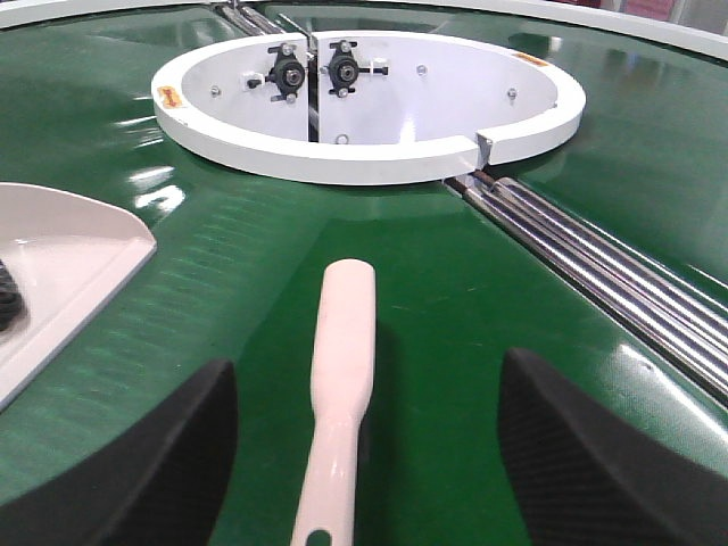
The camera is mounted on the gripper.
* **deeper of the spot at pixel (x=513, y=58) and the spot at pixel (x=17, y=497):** The spot at pixel (x=513, y=58).
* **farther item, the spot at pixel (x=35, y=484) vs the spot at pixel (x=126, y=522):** The spot at pixel (x=35, y=484).
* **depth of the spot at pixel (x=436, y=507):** 32 cm.
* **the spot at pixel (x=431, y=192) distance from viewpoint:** 64 cm.
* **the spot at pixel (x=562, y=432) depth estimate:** 9 cm.
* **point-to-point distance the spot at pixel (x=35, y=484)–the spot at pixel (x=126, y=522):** 32 cm.
